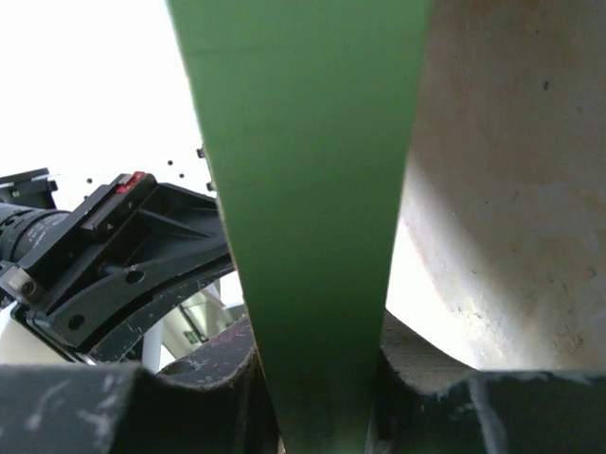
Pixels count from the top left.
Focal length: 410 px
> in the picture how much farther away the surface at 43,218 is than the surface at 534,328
149 millimeters
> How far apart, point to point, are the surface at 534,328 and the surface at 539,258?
22 millimeters
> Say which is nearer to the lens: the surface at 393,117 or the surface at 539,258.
The surface at 393,117
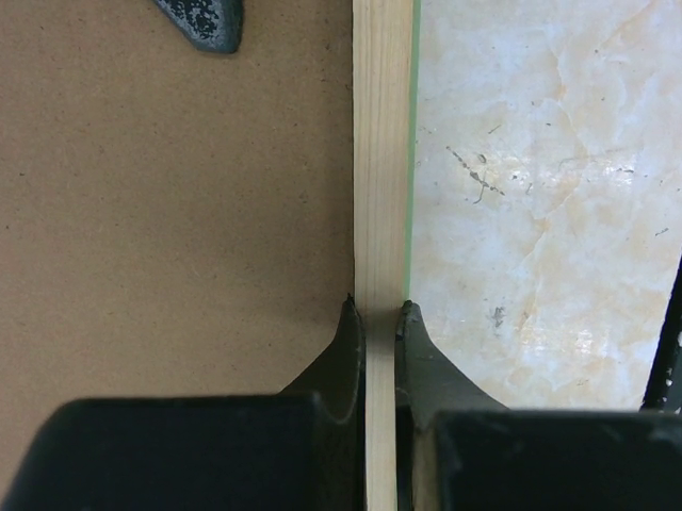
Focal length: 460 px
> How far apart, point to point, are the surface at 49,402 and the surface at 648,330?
284 millimeters
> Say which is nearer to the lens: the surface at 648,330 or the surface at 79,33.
The surface at 79,33
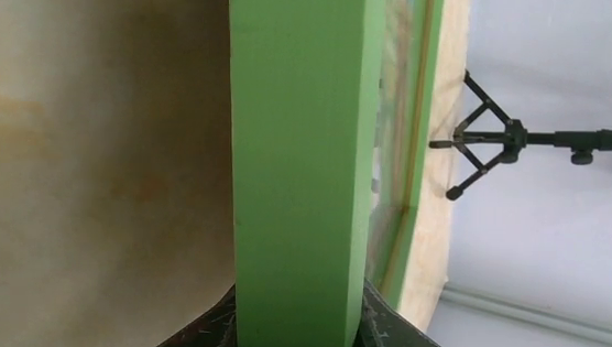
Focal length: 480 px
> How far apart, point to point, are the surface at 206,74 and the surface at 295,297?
110 millimeters
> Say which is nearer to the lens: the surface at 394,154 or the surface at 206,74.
The surface at 206,74
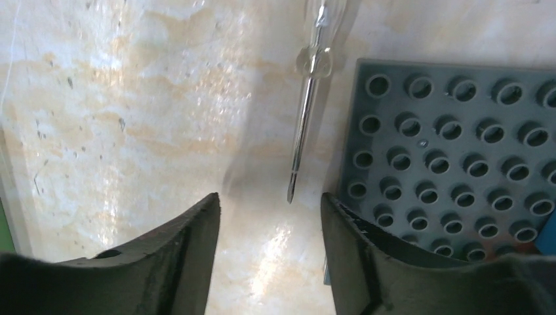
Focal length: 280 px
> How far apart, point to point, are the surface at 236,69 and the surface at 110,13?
59 millimeters
